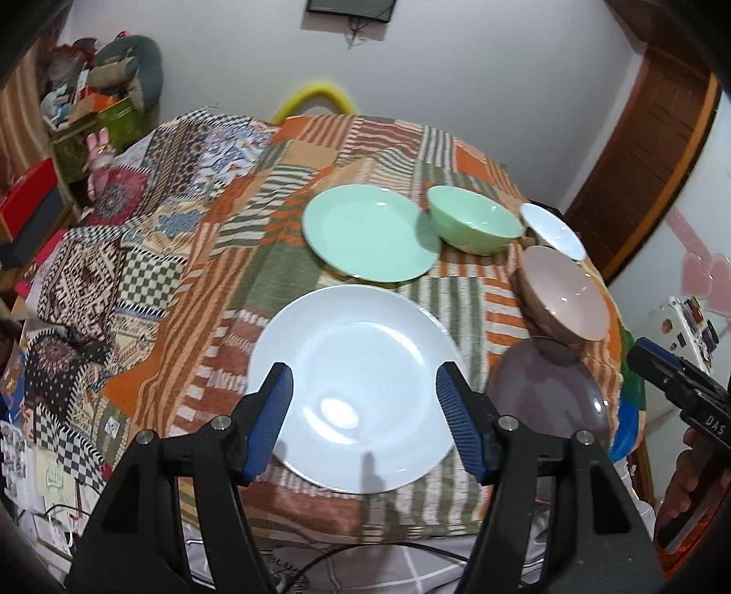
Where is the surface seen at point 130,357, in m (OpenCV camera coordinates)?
(-0.401, 0.106, 0.344)

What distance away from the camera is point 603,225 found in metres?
1.534

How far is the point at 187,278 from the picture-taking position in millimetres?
397

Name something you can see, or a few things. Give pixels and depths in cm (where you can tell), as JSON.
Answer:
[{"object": "green plate", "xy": [370, 235], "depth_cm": 37.0}, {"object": "green bowl", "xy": [475, 224]}, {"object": "white plate", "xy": [352, 379], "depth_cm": 24.6}]

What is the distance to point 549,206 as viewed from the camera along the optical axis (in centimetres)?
201.6

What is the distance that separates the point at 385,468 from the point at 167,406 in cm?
21.9

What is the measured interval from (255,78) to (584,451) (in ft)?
5.330

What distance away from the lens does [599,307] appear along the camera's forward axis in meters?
0.293

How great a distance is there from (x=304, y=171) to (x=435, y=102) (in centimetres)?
123.5

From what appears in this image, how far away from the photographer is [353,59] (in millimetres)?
1039

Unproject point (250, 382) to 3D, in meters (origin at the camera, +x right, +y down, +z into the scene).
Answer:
(-0.096, 0.072, 0.212)

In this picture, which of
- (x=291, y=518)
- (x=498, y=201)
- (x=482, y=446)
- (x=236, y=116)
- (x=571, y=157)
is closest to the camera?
(x=482, y=446)

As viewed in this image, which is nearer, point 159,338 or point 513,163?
point 159,338

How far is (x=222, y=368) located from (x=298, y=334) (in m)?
0.083

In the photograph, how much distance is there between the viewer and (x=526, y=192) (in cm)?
188.1

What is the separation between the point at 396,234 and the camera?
0.384 metres

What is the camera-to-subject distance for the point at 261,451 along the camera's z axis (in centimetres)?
7.2

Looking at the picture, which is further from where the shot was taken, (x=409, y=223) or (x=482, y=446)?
(x=409, y=223)
